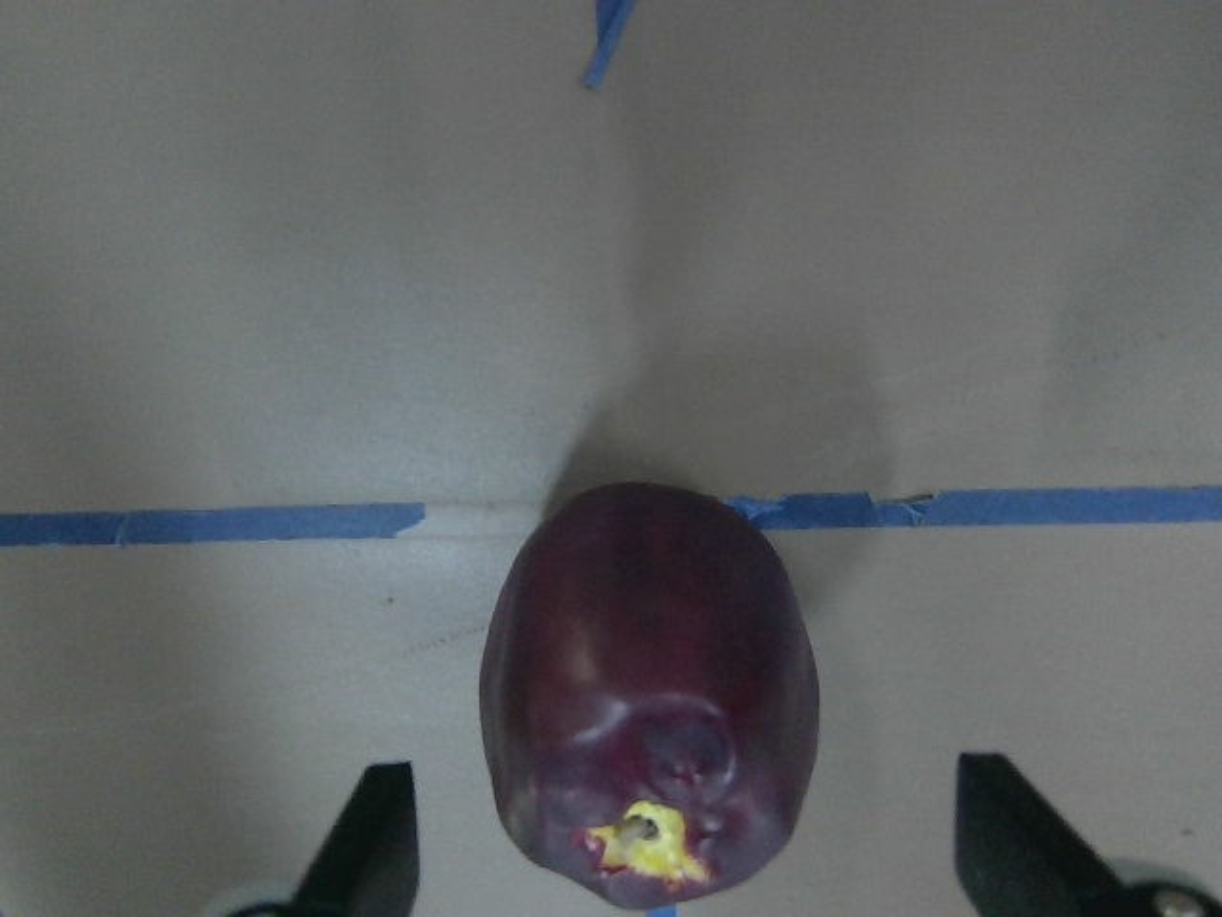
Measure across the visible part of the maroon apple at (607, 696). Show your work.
Actual size ≈ 7.1 cm
Endpoints: (480, 696), (818, 696)
Size in pixels = 818 − 480 = 338 px
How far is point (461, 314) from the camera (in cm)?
20.2
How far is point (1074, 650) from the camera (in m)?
0.230
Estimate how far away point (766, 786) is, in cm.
16.2
